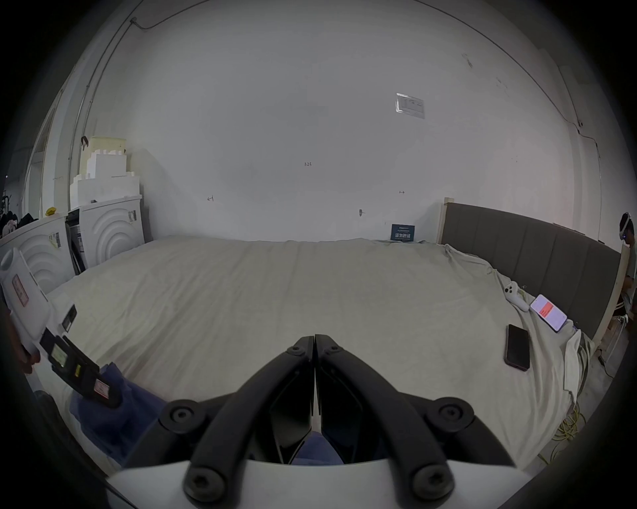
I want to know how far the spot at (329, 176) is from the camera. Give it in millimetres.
1067 mm.
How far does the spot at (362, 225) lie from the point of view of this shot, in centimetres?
116.7 cm.
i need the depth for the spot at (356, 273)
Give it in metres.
0.650 m.
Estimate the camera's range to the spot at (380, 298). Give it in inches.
19.6 in.
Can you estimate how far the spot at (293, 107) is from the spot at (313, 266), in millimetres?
977 mm.
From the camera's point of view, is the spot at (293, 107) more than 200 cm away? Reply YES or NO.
NO.
